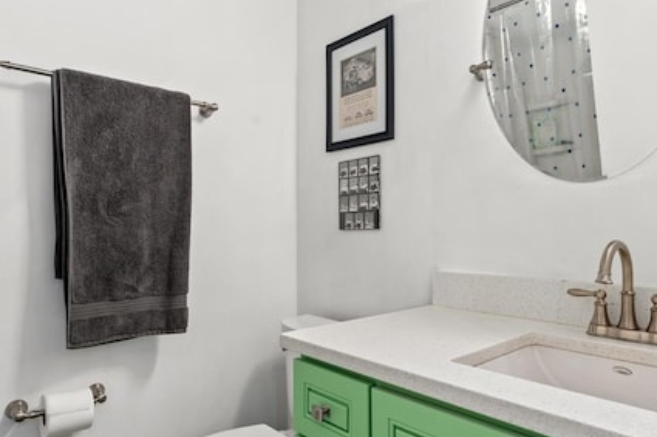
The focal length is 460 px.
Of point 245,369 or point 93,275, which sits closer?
point 93,275

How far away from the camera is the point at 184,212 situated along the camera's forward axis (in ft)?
5.05

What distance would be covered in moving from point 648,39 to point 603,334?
0.66 metres

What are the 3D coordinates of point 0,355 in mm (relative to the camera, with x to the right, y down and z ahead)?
(-893, 377, 1272)

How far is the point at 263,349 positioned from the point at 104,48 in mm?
1184

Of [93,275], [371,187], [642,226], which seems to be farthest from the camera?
[371,187]

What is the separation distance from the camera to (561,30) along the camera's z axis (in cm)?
113

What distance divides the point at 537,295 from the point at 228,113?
1238 millimetres

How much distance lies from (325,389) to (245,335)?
886 millimetres

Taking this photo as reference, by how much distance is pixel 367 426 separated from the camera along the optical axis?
2.73 feet

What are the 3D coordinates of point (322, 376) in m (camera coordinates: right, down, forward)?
(-0.01, 0.33, 0.94)

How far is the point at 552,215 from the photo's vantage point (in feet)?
3.69

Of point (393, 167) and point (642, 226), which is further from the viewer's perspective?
point (393, 167)

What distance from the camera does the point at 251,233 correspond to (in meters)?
1.79

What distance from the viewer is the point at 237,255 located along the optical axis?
5.73 ft

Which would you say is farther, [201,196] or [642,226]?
[201,196]

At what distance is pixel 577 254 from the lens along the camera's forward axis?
1.08 metres

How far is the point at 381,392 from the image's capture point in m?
0.81

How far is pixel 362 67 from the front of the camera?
1.66m

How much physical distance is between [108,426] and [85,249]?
22.6 inches

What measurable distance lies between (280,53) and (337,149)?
0.51 metres

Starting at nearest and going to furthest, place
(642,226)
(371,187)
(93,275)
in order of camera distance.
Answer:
(642,226), (93,275), (371,187)

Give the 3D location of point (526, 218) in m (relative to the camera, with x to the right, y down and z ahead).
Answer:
(0.52, 0.00, 1.18)
